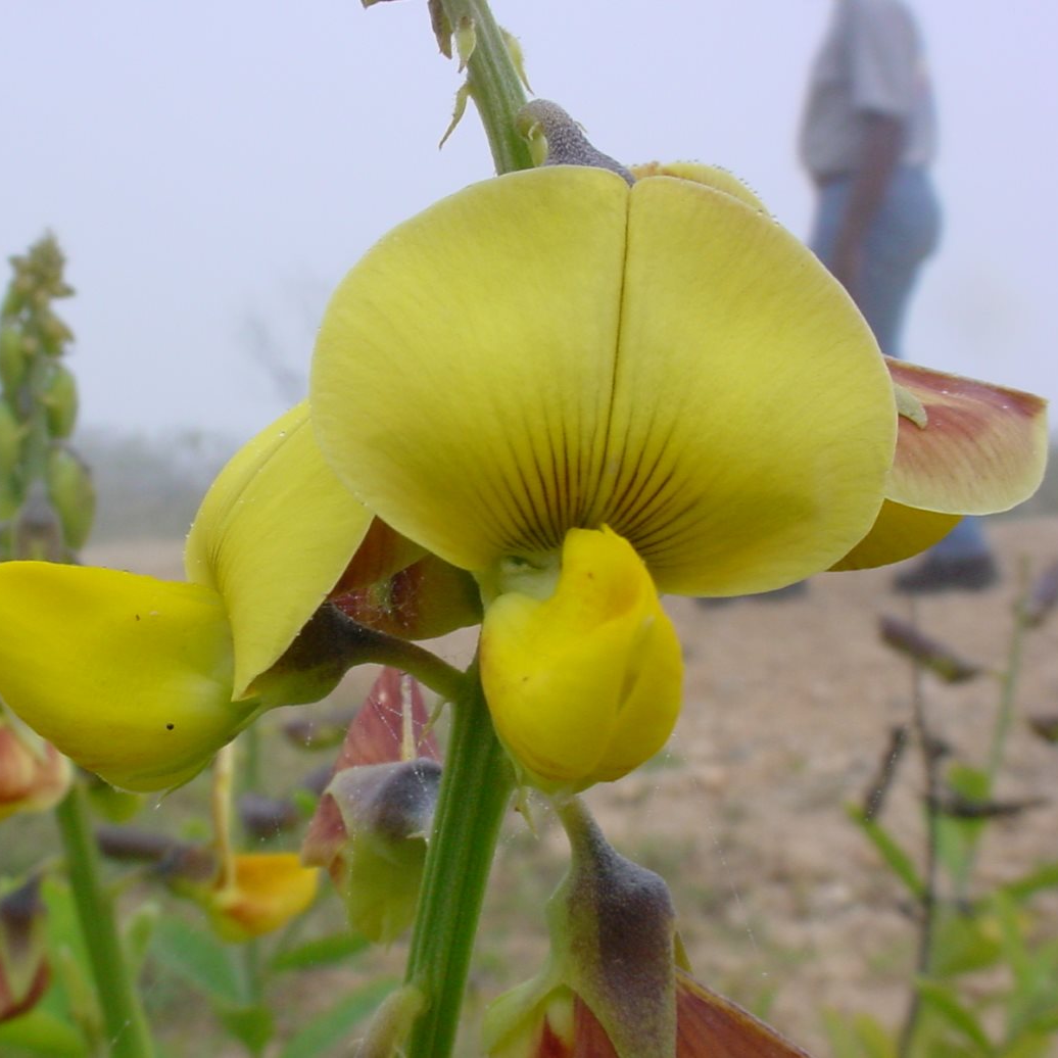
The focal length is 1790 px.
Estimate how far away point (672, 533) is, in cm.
7.4
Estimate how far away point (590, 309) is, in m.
0.070
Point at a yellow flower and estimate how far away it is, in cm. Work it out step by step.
Position in the image: (605, 430)
Opposite edges: (531, 171), (667, 735)
Apparent size = sqrt((667 - 531)^2 + (735 - 171)^2) = 580 px
Actual size: about 2.3 cm
Depth = focal length * actual size / apparent size = 1790 * 2.3 / 580 = 7.1 cm
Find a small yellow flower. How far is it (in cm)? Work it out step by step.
Position in the image: (195, 629)
Opposite edges: (17, 710), (377, 524)
Apparent size = sqrt((377 - 17)^2 + (710 - 524)^2) = 405 px
Actual size: about 1.7 cm
Depth = focal length * actual size / apparent size = 1790 * 1.7 / 405 = 7.5 cm
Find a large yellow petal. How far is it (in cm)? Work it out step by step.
Position in the image: (740, 399)
Opposite edges: (704, 185), (768, 585)
Apparent size = sqrt((768 - 704)^2 + (585 - 185)^2) = 405 px
Actual size: about 1.6 cm
Depth = focal length * actual size / apparent size = 1790 * 1.6 / 405 = 7.1 cm
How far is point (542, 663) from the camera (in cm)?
6.9
